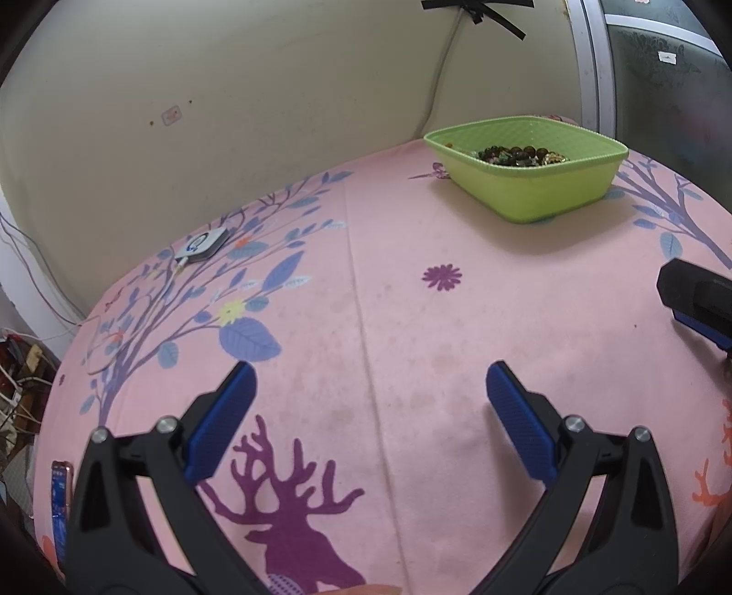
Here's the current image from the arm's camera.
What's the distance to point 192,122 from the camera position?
0.315 metres, roughly.
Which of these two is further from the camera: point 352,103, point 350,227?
That would be point 352,103.
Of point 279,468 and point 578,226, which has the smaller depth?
That would be point 279,468.
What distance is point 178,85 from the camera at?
Approximately 0.267 metres.
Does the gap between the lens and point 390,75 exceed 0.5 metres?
no
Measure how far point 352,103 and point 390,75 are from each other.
Just about 0.075 metres.
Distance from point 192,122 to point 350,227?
~0.326 metres
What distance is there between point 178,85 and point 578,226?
About 0.536 metres, straight-line.
